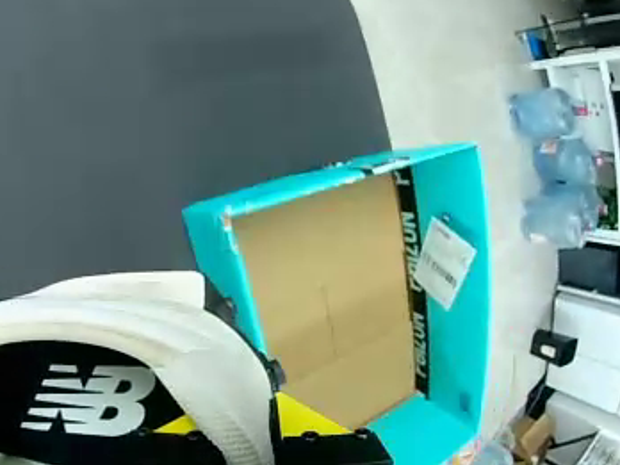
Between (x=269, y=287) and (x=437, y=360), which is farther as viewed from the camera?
(x=437, y=360)

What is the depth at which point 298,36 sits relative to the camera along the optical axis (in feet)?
1.41

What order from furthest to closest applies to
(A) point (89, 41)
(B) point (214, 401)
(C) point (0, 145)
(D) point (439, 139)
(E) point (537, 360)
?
(E) point (537, 360)
(D) point (439, 139)
(A) point (89, 41)
(C) point (0, 145)
(B) point (214, 401)

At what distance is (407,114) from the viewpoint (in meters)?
1.55

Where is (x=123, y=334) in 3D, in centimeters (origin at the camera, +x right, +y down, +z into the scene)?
(-4.5, 2.4, 8.1)

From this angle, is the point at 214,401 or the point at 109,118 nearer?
the point at 214,401

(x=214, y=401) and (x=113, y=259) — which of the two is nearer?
(x=214, y=401)

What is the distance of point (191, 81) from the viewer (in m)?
0.37

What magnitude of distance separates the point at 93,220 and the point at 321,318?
29.8cm

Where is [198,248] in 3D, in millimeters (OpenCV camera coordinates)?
(-109, 15, 360)

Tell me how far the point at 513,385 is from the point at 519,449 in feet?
1.83

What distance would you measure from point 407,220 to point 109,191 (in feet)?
1.23

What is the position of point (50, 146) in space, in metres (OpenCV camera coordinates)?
(-0.255, -0.092, 0.307)

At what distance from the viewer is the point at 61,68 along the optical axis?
0.30 meters

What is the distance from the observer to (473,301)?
1.433 feet

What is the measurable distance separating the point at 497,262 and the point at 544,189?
0.69 metres

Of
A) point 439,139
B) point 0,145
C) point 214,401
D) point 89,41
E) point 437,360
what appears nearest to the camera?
point 214,401

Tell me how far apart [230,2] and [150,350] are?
432 mm

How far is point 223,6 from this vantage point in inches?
14.99

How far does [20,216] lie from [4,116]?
108mm

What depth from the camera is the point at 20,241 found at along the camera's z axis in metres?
0.30

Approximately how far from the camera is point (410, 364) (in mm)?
573

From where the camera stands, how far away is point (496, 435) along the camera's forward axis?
7.871 ft
